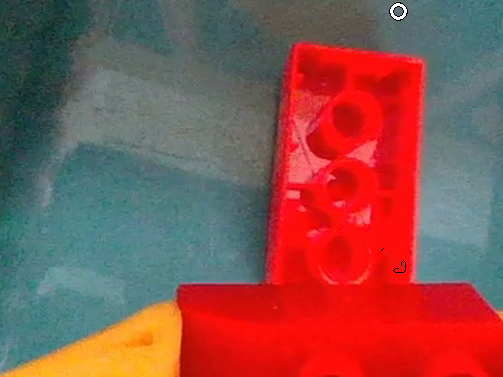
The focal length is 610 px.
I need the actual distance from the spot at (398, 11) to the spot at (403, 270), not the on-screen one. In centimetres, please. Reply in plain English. Estimated: 7.4 centimetres.
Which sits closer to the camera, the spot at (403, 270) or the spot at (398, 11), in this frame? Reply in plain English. The spot at (403, 270), it seems.
